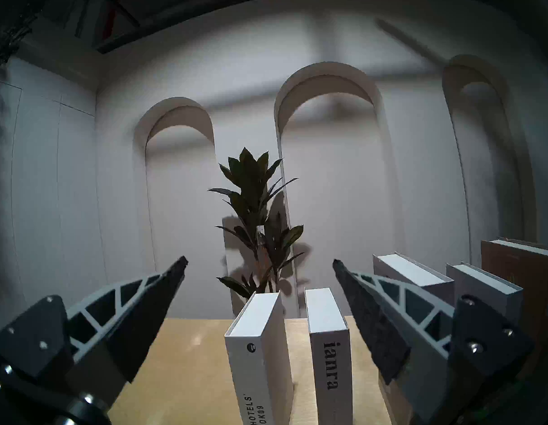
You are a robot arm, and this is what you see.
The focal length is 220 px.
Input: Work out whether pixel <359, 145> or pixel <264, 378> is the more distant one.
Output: pixel <359, 145>
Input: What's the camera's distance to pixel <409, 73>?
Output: 4.8ft
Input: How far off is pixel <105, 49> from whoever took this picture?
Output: 6.0ft
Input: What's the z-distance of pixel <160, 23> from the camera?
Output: 5.7ft
